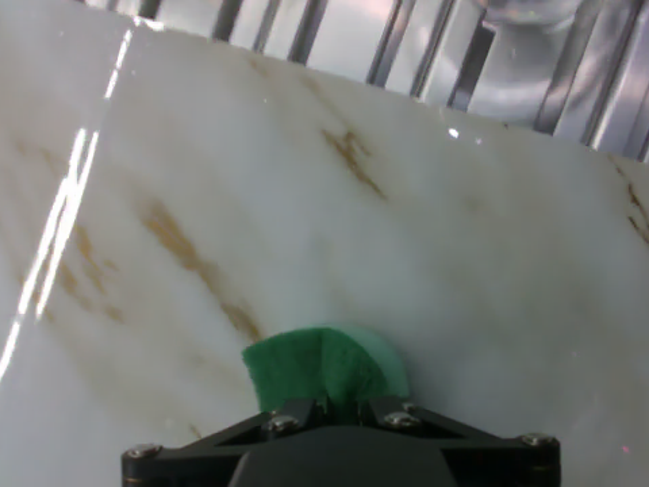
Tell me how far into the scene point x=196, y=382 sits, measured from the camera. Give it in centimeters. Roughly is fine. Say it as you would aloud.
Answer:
Thirty centimetres
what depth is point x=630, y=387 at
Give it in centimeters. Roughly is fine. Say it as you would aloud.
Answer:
Twenty-six centimetres
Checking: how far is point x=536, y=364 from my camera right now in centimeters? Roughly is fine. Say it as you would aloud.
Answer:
Twenty-seven centimetres
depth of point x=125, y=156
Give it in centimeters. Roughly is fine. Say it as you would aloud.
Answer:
Thirty-one centimetres
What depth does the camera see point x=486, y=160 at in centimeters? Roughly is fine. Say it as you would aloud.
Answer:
Twenty-seven centimetres
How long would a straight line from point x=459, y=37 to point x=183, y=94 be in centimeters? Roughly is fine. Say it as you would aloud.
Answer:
Thirteen centimetres
